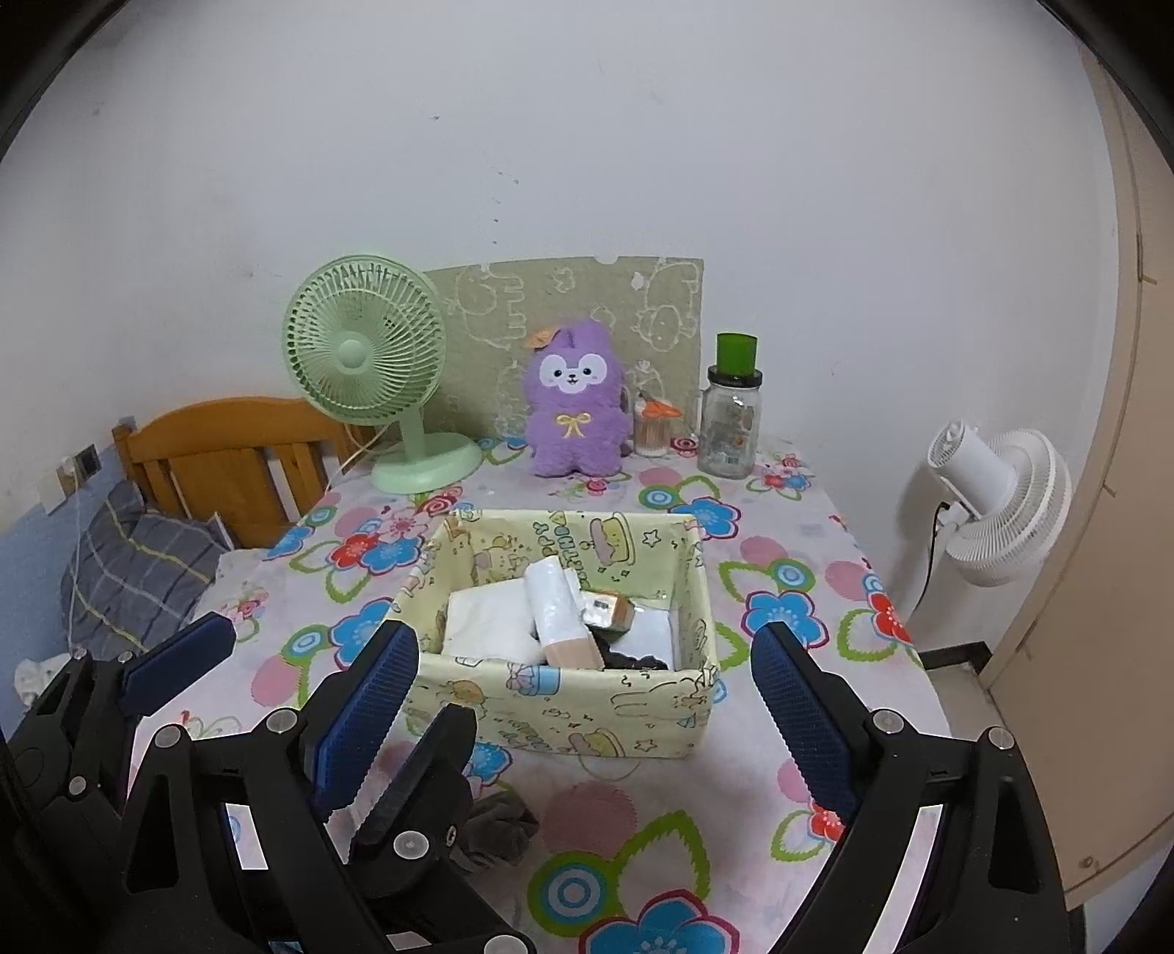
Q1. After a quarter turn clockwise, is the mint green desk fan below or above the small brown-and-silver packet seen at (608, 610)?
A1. above

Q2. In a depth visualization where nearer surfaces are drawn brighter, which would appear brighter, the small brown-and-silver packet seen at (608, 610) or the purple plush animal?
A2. the small brown-and-silver packet

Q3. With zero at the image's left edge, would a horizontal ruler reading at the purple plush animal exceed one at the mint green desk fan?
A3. yes

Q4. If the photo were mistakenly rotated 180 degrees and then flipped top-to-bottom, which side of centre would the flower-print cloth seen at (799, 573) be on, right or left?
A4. left

